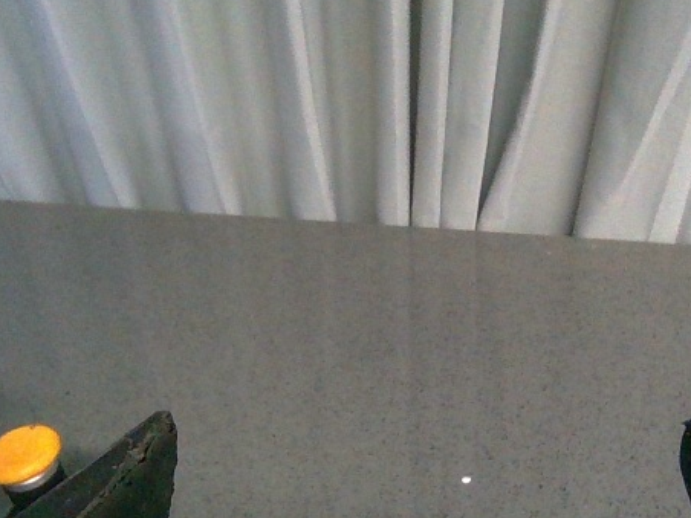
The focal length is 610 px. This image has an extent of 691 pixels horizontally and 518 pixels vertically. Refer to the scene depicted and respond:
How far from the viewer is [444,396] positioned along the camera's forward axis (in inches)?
17.49

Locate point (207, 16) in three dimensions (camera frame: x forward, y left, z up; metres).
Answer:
(0.650, 0.142, 0.250)

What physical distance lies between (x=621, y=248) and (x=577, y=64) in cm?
19.3

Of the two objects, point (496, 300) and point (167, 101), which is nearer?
point (496, 300)

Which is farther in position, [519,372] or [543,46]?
[543,46]

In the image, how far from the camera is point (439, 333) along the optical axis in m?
0.51

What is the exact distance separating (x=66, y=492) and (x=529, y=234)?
0.63 meters

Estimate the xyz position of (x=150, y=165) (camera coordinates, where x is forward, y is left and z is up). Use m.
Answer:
(0.761, 0.236, 0.112)

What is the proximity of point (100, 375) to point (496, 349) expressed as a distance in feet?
1.04

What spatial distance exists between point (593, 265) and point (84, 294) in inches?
19.74

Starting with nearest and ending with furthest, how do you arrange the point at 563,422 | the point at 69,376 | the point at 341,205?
the point at 563,422 → the point at 69,376 → the point at 341,205

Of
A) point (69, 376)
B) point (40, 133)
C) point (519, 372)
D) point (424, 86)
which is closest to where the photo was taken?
point (519, 372)

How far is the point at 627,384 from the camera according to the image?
0.44m

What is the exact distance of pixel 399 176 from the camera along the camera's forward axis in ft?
2.19

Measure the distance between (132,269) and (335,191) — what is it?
0.24m

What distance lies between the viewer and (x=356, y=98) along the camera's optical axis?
655 millimetres

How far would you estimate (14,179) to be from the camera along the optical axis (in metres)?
0.80

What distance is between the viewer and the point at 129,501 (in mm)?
81

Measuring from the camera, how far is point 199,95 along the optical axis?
67.6 cm

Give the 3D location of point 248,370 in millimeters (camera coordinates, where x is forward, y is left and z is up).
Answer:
(484, 77, -89)

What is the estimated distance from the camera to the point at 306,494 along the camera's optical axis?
37.4 cm

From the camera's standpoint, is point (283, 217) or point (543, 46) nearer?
point (543, 46)

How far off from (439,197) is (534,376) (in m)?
0.26
